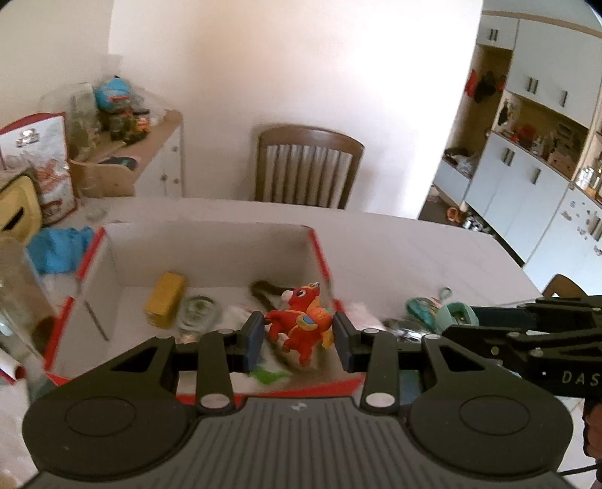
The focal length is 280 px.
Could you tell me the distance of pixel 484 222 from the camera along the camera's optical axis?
2.270 metres

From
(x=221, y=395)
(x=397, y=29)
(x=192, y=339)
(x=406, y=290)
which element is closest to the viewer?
(x=221, y=395)

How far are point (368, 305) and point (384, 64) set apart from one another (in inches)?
42.15

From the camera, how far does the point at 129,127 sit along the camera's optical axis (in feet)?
2.464

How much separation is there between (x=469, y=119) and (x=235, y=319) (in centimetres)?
335.4

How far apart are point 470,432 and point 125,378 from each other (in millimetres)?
86

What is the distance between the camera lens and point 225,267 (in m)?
0.372

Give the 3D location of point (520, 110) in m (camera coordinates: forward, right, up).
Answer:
(1.820, 2.153, 1.360)

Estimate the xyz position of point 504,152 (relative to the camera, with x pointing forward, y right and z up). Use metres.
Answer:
(1.878, 1.823, 0.865)

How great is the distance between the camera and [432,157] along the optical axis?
130.4 cm

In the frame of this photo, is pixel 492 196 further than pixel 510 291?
Yes

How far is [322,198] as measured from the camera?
4.166 feet

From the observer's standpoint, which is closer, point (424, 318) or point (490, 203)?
point (424, 318)

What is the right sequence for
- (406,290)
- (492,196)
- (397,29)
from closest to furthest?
1. (406,290)
2. (397,29)
3. (492,196)

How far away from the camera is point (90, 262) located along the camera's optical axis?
0.252 metres

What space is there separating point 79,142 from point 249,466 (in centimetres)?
86.2

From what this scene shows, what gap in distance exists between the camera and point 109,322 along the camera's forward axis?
0.951 ft

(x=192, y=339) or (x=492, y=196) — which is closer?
(x=192, y=339)

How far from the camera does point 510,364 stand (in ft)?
0.356

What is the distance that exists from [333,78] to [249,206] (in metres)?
0.782

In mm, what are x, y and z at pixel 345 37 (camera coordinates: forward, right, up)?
(880, 189, 856)

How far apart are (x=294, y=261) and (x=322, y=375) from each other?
0.160 m

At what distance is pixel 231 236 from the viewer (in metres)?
0.346
